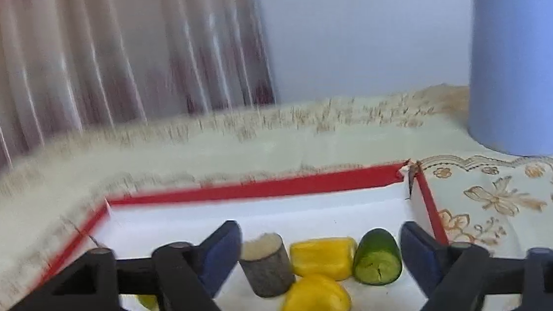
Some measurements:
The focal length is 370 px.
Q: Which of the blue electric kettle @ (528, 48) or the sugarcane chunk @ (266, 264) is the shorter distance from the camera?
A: The sugarcane chunk.
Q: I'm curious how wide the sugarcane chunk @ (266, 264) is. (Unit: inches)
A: Something like 1.3 in.
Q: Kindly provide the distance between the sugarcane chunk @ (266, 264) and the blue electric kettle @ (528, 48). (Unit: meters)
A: It's about 0.323 m.
